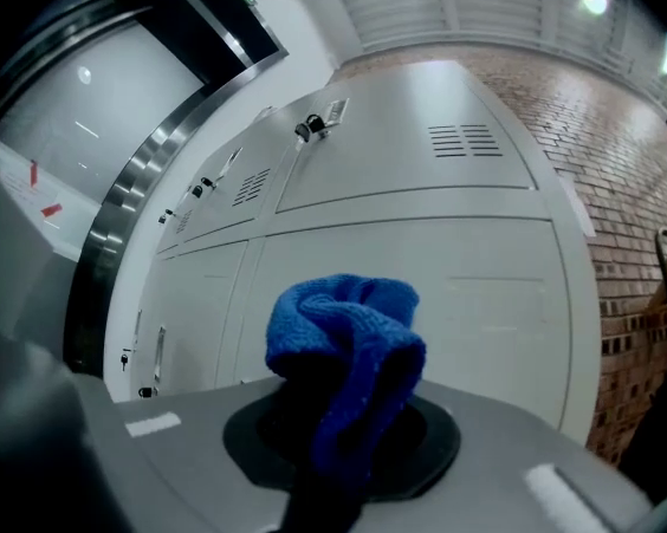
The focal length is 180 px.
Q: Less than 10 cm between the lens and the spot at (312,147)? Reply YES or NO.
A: NO
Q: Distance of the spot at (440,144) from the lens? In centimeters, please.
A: 14.2 cm
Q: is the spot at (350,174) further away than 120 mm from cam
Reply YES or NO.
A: YES
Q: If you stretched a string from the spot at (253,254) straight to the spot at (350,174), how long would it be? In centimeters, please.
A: 13.5 cm
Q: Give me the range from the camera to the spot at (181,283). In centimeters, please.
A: 26.8 cm
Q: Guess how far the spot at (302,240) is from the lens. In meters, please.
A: 0.166 m
